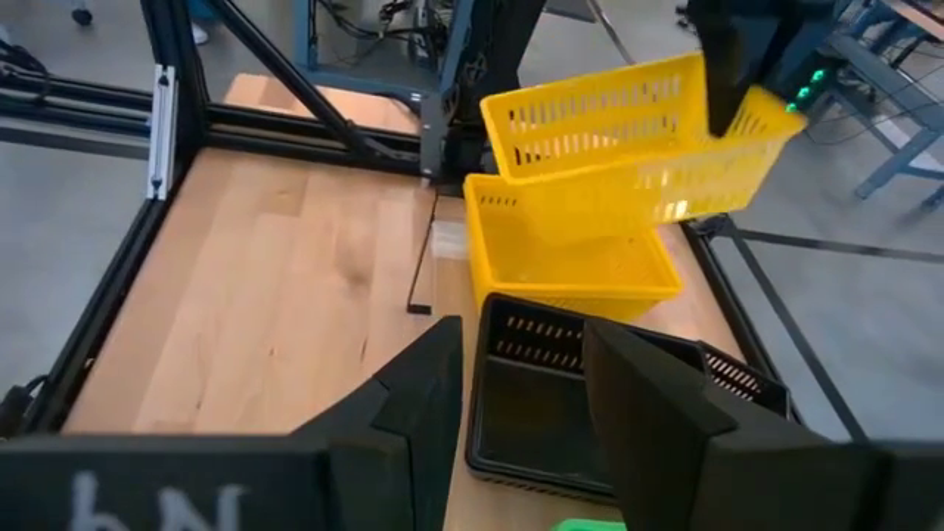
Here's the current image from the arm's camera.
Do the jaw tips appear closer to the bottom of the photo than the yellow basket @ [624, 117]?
yes
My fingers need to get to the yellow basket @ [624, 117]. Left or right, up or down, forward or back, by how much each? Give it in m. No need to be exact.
right: 0.09 metres, up: 0.03 metres and forward: 0.25 metres
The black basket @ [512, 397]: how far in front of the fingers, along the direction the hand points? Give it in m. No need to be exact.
0.18 metres
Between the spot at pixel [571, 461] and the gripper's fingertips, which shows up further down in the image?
the spot at pixel [571, 461]
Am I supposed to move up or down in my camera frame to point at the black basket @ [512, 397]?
down
